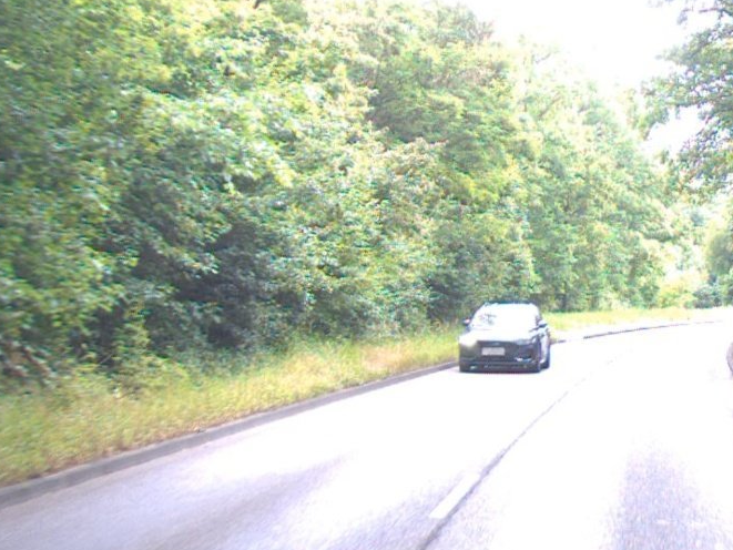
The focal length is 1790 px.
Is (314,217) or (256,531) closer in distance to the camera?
(256,531)

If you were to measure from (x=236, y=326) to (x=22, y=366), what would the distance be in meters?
9.46

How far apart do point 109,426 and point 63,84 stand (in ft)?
17.8

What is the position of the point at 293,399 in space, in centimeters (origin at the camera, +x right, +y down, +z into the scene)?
(-100, 167, 2549)

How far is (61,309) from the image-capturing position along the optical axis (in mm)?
21680

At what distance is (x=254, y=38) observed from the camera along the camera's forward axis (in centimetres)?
3201

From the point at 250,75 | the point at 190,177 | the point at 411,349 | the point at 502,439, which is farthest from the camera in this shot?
the point at 411,349

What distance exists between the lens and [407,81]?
53092 millimetres

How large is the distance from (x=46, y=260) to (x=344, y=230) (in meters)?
12.4

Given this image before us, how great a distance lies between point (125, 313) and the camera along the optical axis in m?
26.9

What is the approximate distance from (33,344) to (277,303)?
10728 millimetres

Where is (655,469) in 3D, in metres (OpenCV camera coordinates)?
(2.68, 1.74, 16.52)

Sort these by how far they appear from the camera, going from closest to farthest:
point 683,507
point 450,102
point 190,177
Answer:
point 683,507
point 190,177
point 450,102

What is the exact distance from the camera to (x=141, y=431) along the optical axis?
18.5 metres

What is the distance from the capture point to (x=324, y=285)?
3211cm

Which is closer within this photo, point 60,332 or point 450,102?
point 60,332

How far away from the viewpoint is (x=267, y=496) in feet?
47.5

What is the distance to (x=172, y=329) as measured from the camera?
90.7 feet

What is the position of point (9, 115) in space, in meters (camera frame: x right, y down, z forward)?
(-3.24, -1.40, 17.23)

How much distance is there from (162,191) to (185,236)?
703 millimetres

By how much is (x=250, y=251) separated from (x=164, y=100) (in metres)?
4.49

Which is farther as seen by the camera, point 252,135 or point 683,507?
point 252,135

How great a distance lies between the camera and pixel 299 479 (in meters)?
15.8
